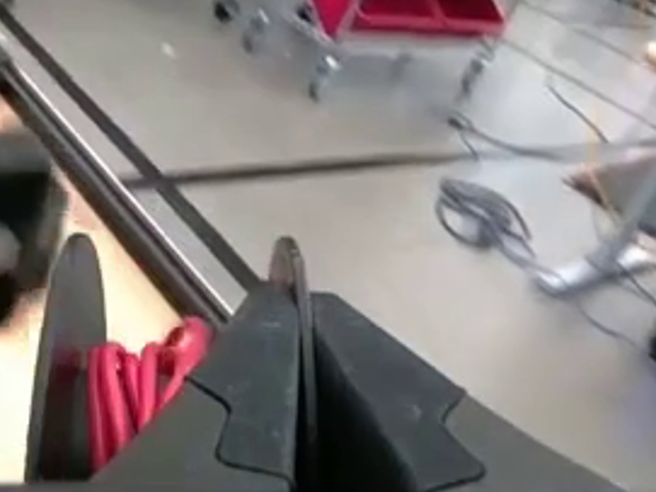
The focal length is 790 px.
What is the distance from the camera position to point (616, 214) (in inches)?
127.05

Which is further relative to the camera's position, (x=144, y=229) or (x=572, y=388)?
(x=572, y=388)

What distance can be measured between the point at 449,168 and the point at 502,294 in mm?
773

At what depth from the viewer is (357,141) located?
2.90m

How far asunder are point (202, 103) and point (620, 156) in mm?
2137

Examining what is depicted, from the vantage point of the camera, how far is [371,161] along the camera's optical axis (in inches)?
111.47

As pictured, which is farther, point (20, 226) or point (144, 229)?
point (144, 229)

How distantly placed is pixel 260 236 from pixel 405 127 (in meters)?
1.27

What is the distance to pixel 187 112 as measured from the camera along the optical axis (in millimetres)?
2586

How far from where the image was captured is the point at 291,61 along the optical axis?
336.4 centimetres

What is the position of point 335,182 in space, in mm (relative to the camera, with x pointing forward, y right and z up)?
(2581, 15, 209)

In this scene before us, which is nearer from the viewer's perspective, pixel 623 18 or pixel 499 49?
pixel 499 49

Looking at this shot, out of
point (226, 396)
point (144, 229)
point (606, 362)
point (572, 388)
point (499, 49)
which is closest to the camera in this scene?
point (226, 396)

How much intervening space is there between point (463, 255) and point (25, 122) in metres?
1.97

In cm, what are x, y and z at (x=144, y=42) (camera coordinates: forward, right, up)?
(294.1, -71.7, 79.1)

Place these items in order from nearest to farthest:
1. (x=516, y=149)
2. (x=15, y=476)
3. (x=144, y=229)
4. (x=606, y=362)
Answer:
(x=15, y=476), (x=144, y=229), (x=606, y=362), (x=516, y=149)

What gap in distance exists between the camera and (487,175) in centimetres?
310.5

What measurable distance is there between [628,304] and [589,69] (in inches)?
107.08

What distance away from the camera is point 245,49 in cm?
326.4

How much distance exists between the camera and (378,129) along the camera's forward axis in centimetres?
309.7

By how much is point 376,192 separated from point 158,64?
94.3 centimetres

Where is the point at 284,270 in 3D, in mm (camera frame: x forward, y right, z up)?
(117, -7, -3)

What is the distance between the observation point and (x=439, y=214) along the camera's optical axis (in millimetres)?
2664
